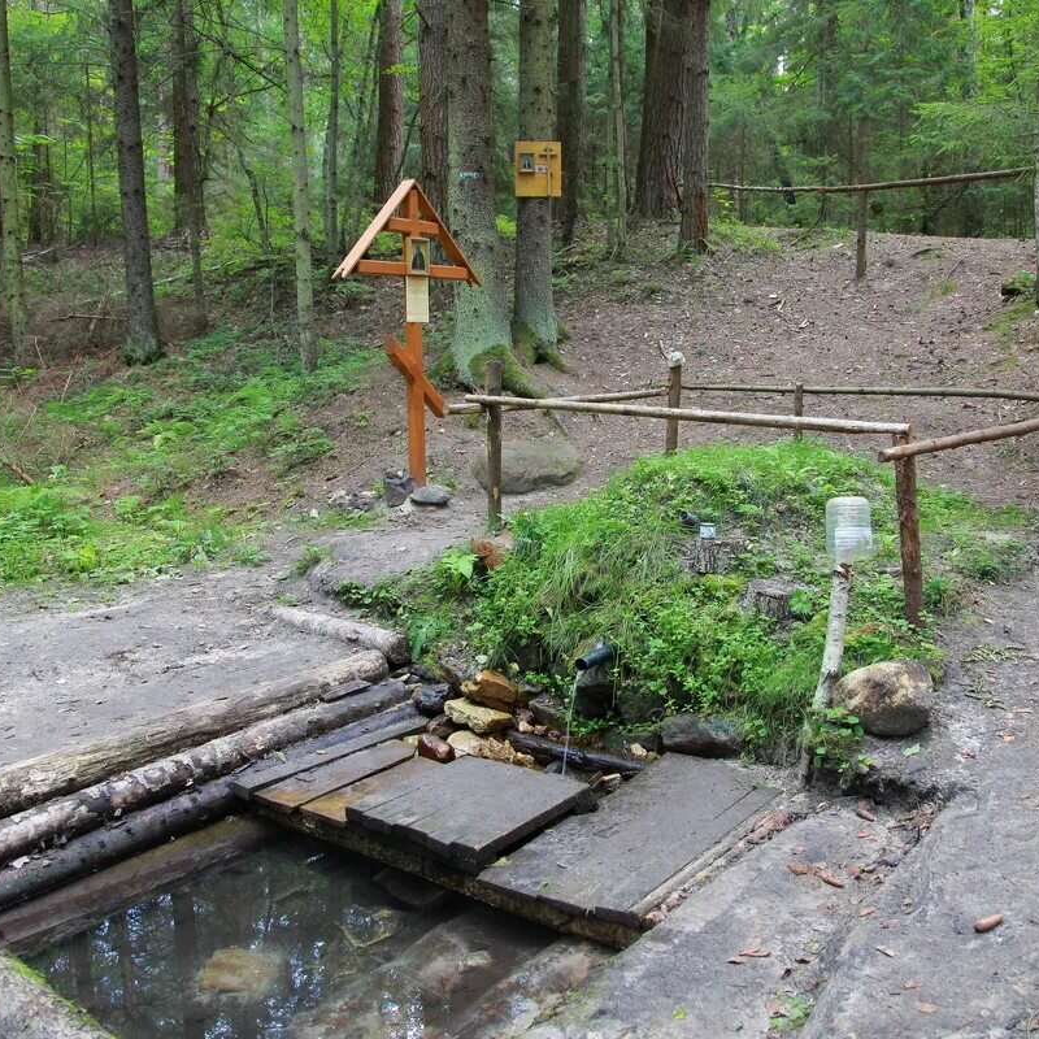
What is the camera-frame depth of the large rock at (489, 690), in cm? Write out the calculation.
Opposite edges: (461, 682), (517, 703)
Real span parallel to the image plane: about 39.9 cm
Span in pixels = sqrt((517 - 461)^2 + (703 - 682)^2) = 60 px
Focal length: about 1000 px
Depth = focal length * real span / span in pixels = 1000 * 39.9 / 60 = 665.0 cm
